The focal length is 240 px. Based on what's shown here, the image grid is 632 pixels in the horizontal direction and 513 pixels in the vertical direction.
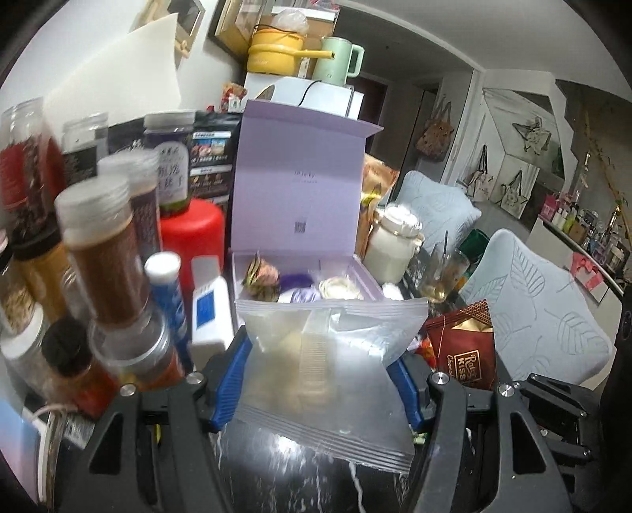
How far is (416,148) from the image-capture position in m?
2.075

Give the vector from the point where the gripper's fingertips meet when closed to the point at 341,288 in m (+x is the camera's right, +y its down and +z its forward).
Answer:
(0.043, -0.001, 0.250)

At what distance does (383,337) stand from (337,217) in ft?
1.134

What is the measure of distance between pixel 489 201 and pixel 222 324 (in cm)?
256.0

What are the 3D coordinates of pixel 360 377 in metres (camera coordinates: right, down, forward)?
(0.019, 0.045, 0.090)

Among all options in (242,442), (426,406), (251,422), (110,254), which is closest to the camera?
(426,406)

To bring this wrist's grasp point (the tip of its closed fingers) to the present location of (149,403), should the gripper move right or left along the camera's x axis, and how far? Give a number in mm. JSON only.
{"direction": "left", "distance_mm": 58}

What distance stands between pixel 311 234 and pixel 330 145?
0.531 ft

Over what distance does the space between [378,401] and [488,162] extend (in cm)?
244.6

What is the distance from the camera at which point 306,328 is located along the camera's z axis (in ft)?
0.330

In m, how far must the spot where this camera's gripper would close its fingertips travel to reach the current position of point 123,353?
0.156

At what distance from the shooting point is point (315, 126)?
0.358 m

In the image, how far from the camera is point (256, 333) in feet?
0.332

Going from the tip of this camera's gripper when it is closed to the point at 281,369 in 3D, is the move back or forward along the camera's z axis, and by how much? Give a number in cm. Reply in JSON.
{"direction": "back", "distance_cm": 3.3}

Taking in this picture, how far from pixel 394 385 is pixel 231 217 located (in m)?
0.348

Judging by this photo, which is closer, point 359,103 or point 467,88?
point 359,103

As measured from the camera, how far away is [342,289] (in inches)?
14.93

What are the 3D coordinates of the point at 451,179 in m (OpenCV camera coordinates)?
(1.158, -0.746, 1.729)

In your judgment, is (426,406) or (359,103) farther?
(359,103)

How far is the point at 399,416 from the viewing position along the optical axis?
0.079 meters

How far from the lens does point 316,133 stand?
36.4 centimetres

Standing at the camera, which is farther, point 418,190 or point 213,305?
point 418,190

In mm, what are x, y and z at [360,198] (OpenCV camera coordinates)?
(83, -126, 426)

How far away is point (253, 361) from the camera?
10.0 cm

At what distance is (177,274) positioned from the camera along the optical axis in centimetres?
19.1

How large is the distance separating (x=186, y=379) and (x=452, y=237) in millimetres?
731

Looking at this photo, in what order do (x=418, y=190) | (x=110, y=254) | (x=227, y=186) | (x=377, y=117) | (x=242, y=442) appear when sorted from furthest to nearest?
1. (x=377, y=117)
2. (x=418, y=190)
3. (x=227, y=186)
4. (x=242, y=442)
5. (x=110, y=254)
